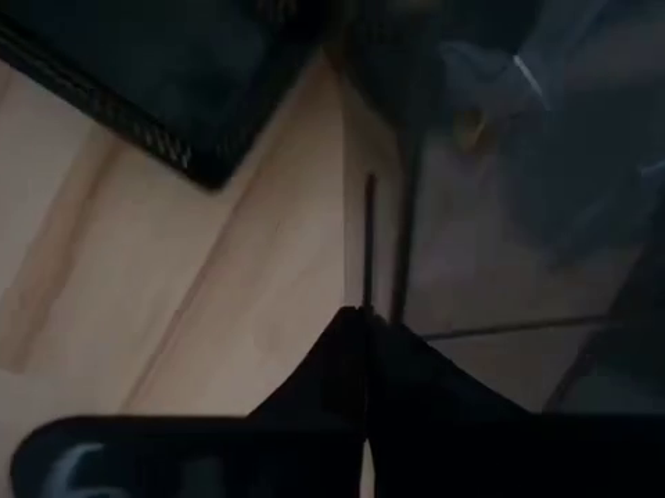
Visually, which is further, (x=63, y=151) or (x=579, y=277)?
(x=579, y=277)

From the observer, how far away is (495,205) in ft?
1.083

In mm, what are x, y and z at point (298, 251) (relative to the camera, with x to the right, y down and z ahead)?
(-23, 1, 300)

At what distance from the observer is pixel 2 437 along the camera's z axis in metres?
0.272

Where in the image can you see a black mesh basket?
[142, 83]

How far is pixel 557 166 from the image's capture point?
1.081 feet

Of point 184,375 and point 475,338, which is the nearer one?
point 184,375

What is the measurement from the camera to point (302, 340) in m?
0.319

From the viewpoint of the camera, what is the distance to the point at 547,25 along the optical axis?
30.8 cm

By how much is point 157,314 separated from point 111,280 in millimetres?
35

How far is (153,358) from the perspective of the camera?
28.8cm

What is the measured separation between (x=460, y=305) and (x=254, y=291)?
158 millimetres

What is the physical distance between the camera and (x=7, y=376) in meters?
0.263

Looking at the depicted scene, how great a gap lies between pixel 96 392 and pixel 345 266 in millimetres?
183

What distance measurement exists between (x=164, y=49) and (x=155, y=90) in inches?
0.89

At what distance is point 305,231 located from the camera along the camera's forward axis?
0.978 feet

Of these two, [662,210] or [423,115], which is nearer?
[423,115]

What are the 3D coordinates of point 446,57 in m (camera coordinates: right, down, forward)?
(0.075, -0.127, 0.298)
